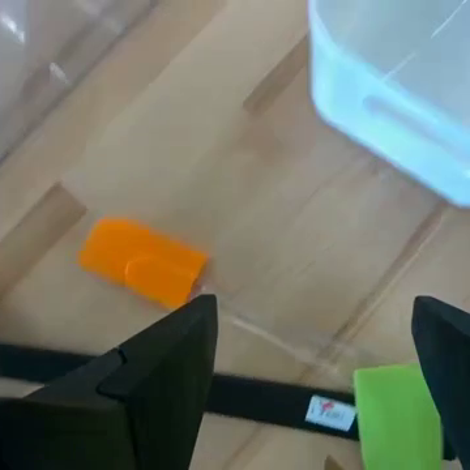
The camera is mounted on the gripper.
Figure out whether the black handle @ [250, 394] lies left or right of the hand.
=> Left.
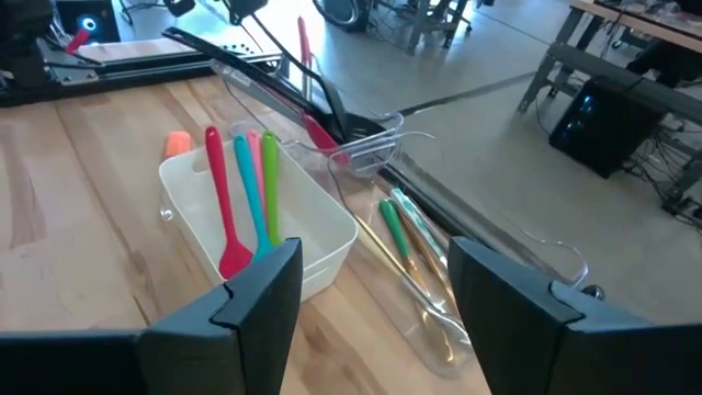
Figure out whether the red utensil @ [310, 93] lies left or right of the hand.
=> Left.
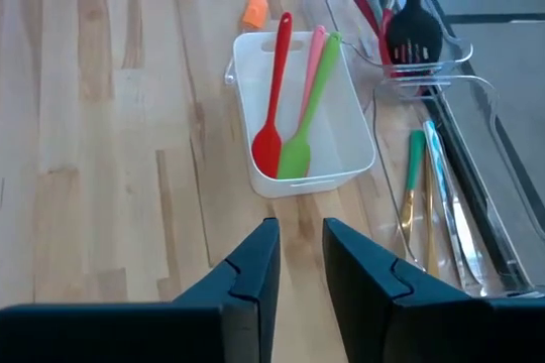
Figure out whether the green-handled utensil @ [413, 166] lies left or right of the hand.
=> Right.
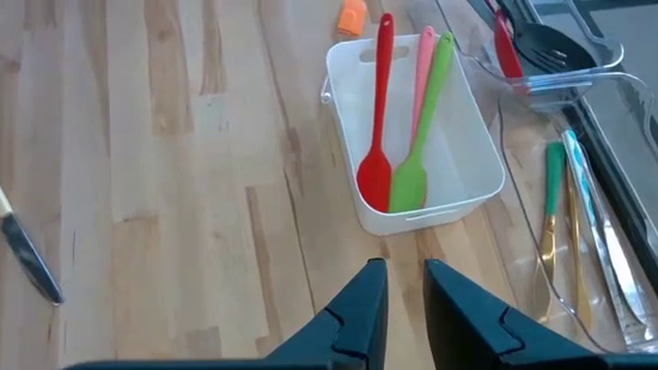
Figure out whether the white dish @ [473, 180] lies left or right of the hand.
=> Right.
